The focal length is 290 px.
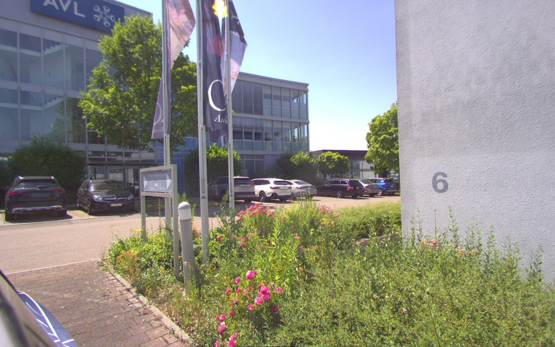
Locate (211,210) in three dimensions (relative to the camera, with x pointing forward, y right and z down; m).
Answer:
(14.46, -3.09, 1.86)

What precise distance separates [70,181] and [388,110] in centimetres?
2532

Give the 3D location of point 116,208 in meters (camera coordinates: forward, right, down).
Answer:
(12.30, -6.69, 1.48)

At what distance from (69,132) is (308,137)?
22354 millimetres

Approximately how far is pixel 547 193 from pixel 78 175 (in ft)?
66.5

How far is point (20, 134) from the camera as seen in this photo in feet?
69.8

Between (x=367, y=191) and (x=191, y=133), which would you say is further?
(x=367, y=191)

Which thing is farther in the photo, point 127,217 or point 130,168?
point 130,168

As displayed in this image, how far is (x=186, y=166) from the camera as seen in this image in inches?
914

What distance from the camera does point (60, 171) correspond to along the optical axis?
1616 centimetres

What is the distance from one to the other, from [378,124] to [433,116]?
78.7 ft

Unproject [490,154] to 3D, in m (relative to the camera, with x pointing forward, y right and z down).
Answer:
(4.93, 3.72, -0.30)

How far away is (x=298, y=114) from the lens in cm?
3257

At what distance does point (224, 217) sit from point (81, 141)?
63.5 ft

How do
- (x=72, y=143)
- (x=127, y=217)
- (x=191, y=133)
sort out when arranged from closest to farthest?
1. (x=127, y=217)
2. (x=191, y=133)
3. (x=72, y=143)

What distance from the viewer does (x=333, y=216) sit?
309 inches

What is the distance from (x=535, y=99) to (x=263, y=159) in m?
26.0

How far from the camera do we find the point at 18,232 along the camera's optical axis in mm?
8615

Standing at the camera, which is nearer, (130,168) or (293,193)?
(293,193)

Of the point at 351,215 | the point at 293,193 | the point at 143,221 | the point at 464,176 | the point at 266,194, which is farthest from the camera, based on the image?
the point at 293,193

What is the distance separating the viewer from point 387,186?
2504cm

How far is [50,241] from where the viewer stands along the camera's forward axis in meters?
7.45

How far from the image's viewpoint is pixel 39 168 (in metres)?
15.5
